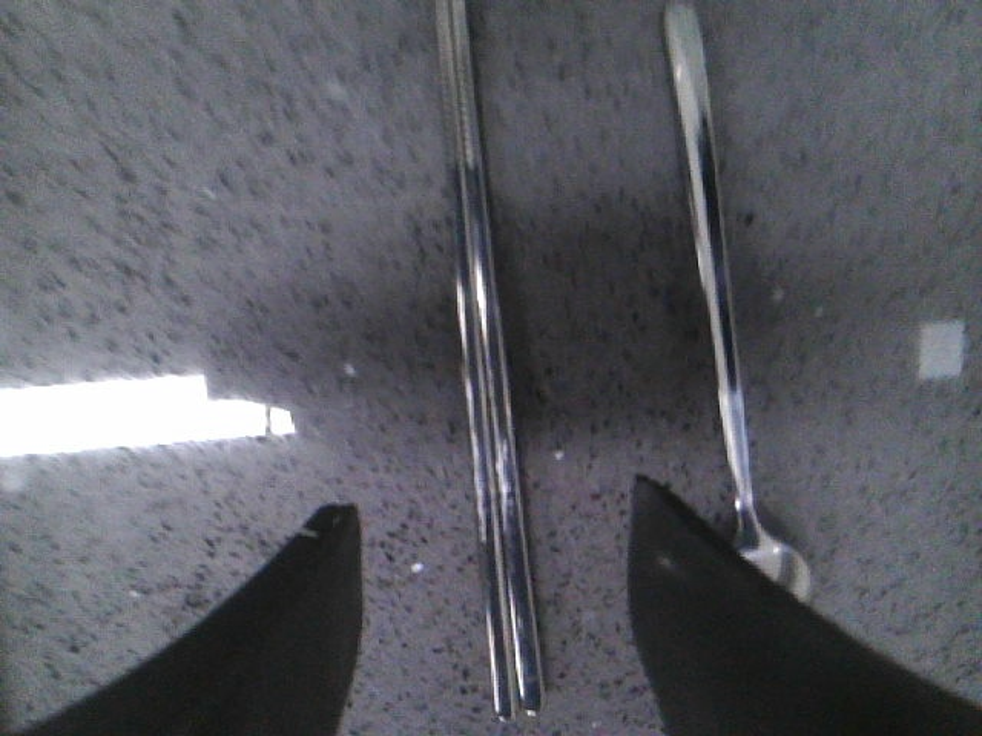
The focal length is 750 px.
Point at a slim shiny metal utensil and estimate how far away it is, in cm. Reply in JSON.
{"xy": [510, 604], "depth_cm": 19.9}
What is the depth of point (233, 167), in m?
0.173
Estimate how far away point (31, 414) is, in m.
0.175
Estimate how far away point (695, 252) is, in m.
0.193
